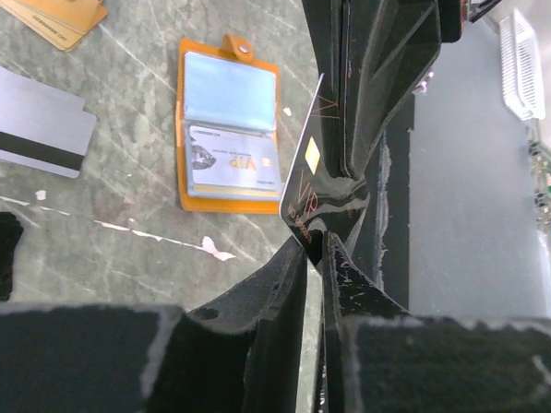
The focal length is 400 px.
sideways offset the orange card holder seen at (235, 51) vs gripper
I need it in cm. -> 8 to the left
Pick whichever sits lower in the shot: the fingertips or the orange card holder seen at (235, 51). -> the fingertips
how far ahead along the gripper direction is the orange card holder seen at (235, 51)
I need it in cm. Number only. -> 25
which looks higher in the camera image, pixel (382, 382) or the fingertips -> the fingertips
